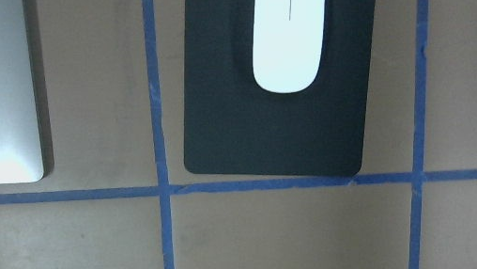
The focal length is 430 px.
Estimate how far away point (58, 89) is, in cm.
39.3
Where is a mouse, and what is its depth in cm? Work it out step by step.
Location: (288, 1)
Endpoints: (253, 34), (323, 34)
Span in pixels = 323 - 253 = 70 px
Real span: about 6.0 cm
Distance = focal length * real span / span in pixels = 430 * 6.0 / 70 = 36.9 cm
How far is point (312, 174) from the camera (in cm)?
40.9
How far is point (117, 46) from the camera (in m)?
0.386
